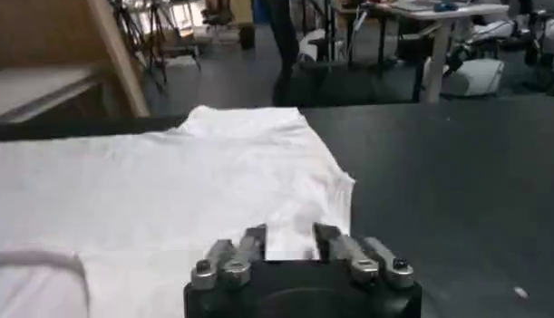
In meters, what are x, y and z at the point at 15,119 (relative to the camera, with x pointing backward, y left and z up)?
(-0.776, 0.692, 0.106)

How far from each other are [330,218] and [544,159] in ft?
0.87

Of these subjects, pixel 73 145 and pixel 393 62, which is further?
pixel 393 62

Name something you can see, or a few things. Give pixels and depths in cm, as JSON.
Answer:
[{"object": "white cloth", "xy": [167, 181], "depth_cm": 36.5}]

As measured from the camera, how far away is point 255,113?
52.6 cm

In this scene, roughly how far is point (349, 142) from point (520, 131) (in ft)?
0.74

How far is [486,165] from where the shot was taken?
332 millimetres

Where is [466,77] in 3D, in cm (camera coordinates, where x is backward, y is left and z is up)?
(-229.2, -148.5, 63.8)

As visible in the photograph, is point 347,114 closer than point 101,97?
Yes

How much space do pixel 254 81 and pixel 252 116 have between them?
10.301 ft

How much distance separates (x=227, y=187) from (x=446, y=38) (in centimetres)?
137.2

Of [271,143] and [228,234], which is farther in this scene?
[271,143]

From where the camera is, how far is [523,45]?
1110 mm

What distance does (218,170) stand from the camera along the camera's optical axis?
374 mm

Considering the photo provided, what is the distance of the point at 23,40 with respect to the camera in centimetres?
125.5

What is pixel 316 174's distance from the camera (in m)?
0.34

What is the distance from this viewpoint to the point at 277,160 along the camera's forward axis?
0.38m

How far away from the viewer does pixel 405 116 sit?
46.2 cm
